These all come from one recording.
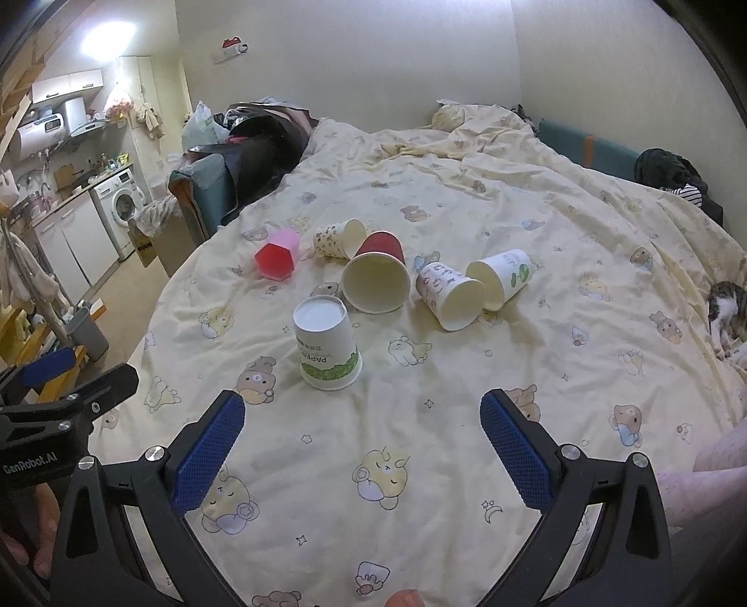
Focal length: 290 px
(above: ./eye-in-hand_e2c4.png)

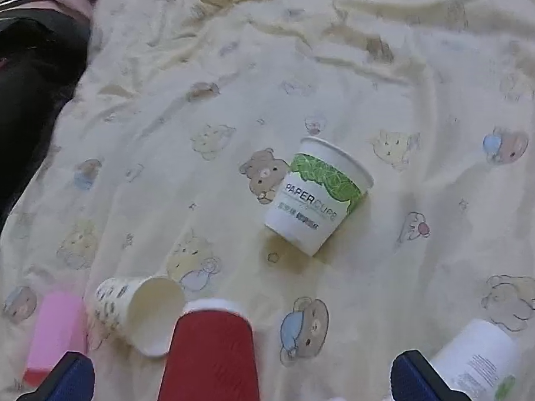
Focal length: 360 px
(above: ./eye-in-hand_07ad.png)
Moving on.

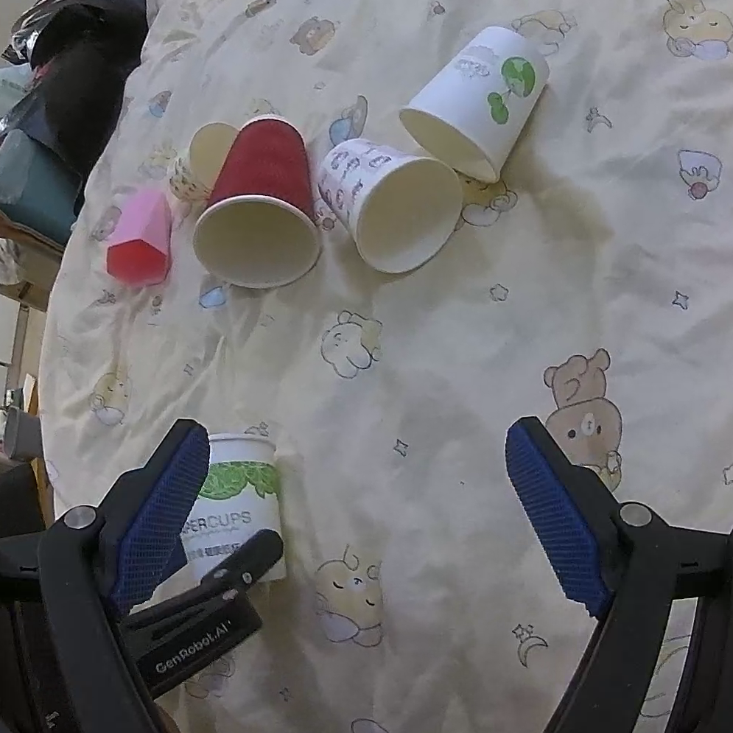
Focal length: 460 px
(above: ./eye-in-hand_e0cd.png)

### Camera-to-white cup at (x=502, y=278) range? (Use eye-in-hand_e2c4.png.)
314 mm.

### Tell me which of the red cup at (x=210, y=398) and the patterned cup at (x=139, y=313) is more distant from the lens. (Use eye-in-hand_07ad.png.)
The patterned cup.

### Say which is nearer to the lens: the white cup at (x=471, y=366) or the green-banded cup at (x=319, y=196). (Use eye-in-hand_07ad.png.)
The white cup.

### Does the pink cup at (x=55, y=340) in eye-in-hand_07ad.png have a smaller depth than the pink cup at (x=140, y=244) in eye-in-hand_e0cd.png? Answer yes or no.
Yes.

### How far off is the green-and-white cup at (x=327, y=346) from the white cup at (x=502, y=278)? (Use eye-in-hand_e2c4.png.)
218 mm.

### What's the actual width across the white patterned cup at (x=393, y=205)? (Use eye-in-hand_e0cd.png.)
61 mm.

